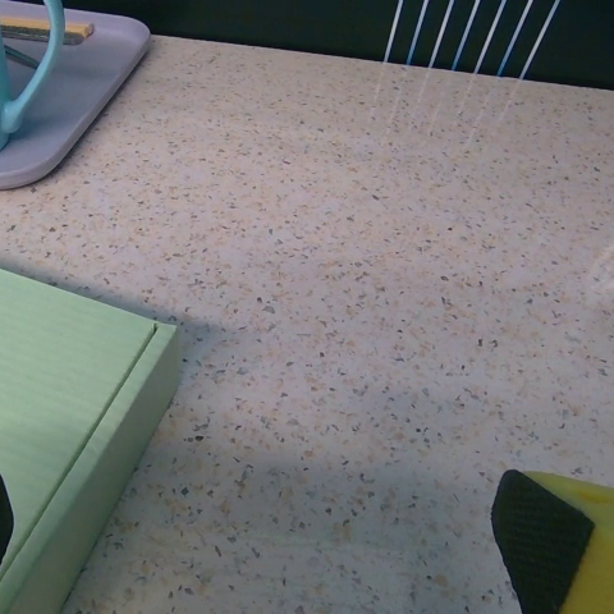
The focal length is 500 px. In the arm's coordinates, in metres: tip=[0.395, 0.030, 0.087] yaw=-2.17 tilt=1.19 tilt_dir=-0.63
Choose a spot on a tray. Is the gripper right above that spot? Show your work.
Tray: pixel (92, 69)
Where the gripper would land: (231, 597)
Offset right in the picture ~ -0.105 m
Offset up in the picture ~ 0.331 m
Picture right, in the arm's axes = (cos(yaw), sin(yaw)) = (cos(-2.17), sin(-2.17)) = (-0.564, -0.826)
Picture up, in the arm's axes = (-sin(yaw), cos(yaw)) = (0.826, -0.564)
Move = offset right * picture right + offset up * picture up = -0.105 * (-0.564, -0.826) + 0.331 * (0.826, -0.564) = (0.333, -0.100) m
New position = tip + move = (0.395, 0.030) + (0.333, -0.100) = (0.728, -0.070) m
Length of the move = sqrt(0.333**2 + (-0.100)**2) = 0.348 m
Lined up (within 0.02 m)? 0.348 >= 0.02, so no
